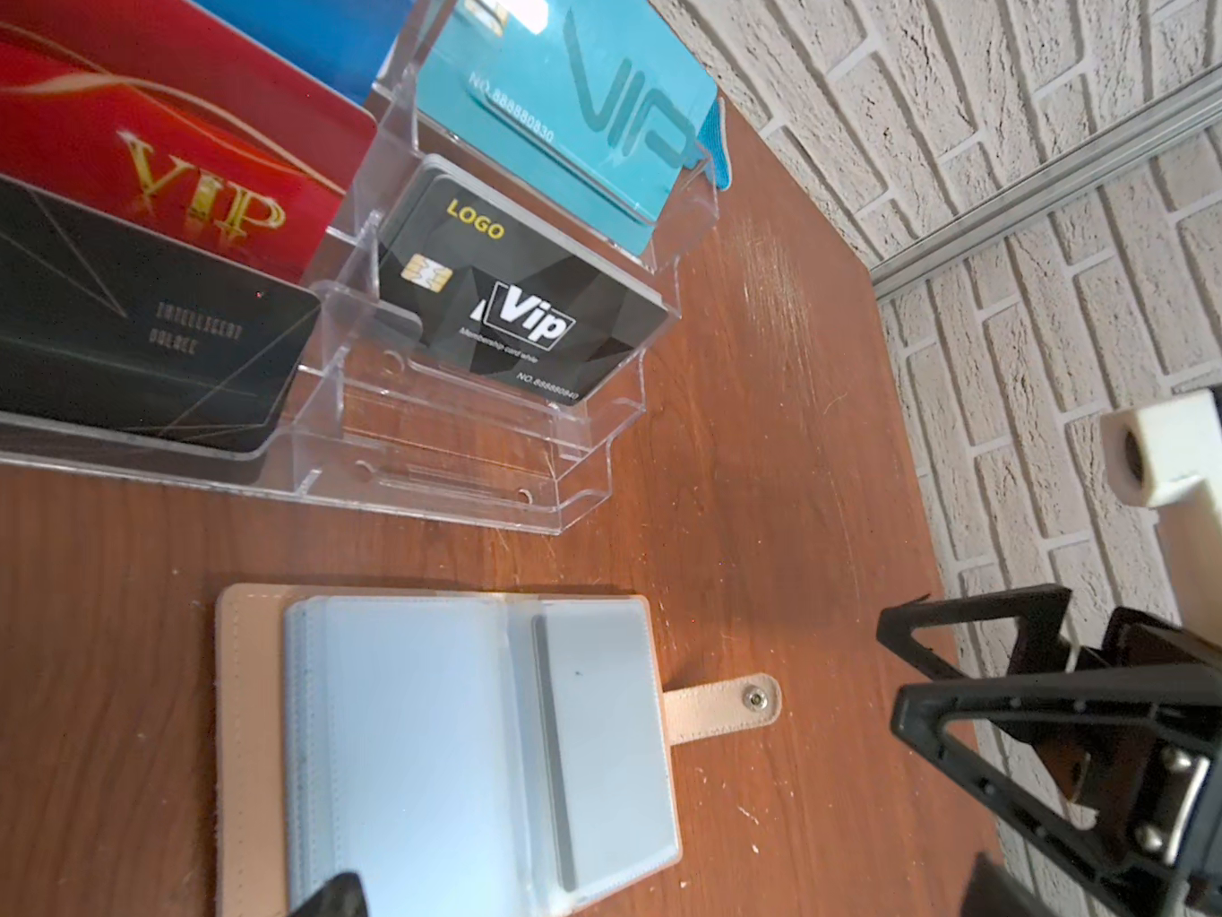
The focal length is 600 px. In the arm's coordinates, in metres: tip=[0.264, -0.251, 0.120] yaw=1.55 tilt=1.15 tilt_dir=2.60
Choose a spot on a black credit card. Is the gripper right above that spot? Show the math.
Black credit card: at (537, 317)
Going straight down, the gripper lands at: (346, 889)
Error right in the picture ≈ 0.001 m
Error up in the picture ≈ 0.150 m
Picture right, in the arm's axes = (cos(yaw), sin(yaw)) = (cos(1.55), sin(1.55)) = (0.021, 1.000)
Picture up, in the arm's axes = (-sin(yaw), cos(yaw)) = (-1.000, 0.021)
Move = error right × picture right + error up × picture up = 0.001 × (0.021, 1.000) + 0.150 × (-1.000, 0.021) = (-0.150, 0.004) m
Target = tip + move = (0.264, -0.251) + (-0.150, 0.004) = (0.114, -0.247) m
Distance to move = √((-0.150)² + 0.004²) = 0.150 m
Lined up (within 0.02 m)? 0.150 ≥ 0.02, so no
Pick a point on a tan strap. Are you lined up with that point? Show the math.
Tan strap: at (728, 705)
Going straight down, the gripper lands at: (346, 889)
Error right in the picture ≈ 0.147 m
Error up in the picture ≈ 0.065 m
Picture right, in the arm's axes = (cos(yaw), sin(yaw)) = (cos(1.55), sin(1.55)) = (0.021, 1.000)
Picture up, in the arm's axes = (-sin(yaw), cos(yaw)) = (-1.000, 0.021)
Move = error right × picture right + error up × picture up = 0.147 × (0.021, 1.000) + 0.065 × (-1.000, 0.021) = (-0.062, 0.148) m
Target = tip + move = (0.264, -0.251) + (-0.062, 0.148) = (0.202, -0.103) m
Distance to move = √((-0.062)² + 0.148²) = 0.160 m
Lined up (within 0.02 m)? 0.160 ≥ 0.02, so no
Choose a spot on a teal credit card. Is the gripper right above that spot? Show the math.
Teal credit card: at (562, 78)
Going straight down, the gripper lands at: (346, 889)
Error right in the picture ≈ -0.024 m (as if seen from straight overhead; perspective puts the point's pixel right of the landing spot)
Error up in the picture ≈ 0.190 m
Picture right, in the arm's axes = (cos(yaw), sin(yaw)) = (cos(1.55), sin(1.55)) = (0.021, 1.000)
Picture up, in the arm's axes = (-sin(yaw), cos(yaw)) = (-1.000, 0.021)
Move = error right × picture right + error up × picture up = -0.024 × (0.021, 1.000) + 0.190 × (-1.000, 0.021) = (-0.191, -0.020) m
Target = tip + move = (0.264, -0.251) + (-0.191, -0.020) = (0.073, -0.271) m
Distance to move = √((-0.191)² + (-0.020)²) = 0.192 m
Lined up (within 0.02 m)? 0.192 ≥ 0.02, so no
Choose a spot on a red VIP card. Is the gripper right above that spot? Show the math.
Red VIP card: at (107, 97)
Going straight down, the gripper lands at: (346, 889)
Error right in the picture ≈ -0.098 m
Error up in the picture ≈ 0.127 m
Picture right, in the arm's axes = (cos(yaw), sin(yaw)) = (cos(1.55), sin(1.55)) = (0.021, 1.000)
Picture up, in the arm's axes = (-sin(yaw), cos(yaw)) = (-1.000, 0.021)
Move = error right × picture right + error up × picture up = -0.098 × (0.021, 1.000) + 0.127 × (-1.000, 0.021) = (-0.129, -0.095) m
Target = tip + move = (0.264, -0.251) + (-0.129, -0.095) = (0.135, -0.346) m
Distance to move = √((-0.129)² + (-0.095)²) = 0.160 m
Lined up (within 0.02 m)? 0.160 ≥ 0.02, so no
